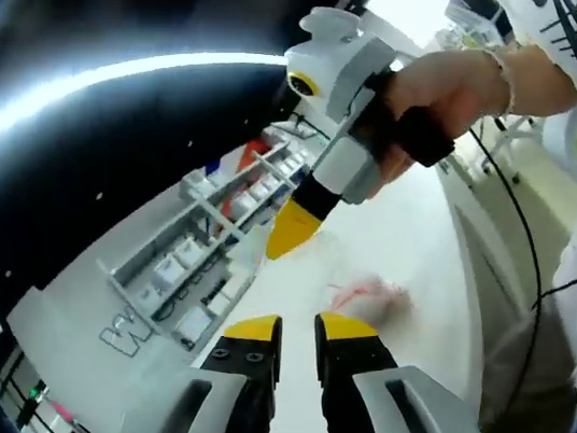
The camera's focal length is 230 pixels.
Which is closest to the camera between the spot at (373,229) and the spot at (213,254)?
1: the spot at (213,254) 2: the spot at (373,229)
2
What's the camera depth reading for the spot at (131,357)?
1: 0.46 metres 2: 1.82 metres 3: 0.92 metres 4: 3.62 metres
2
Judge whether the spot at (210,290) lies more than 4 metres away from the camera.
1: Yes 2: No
2
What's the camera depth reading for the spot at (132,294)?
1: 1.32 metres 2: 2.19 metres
2
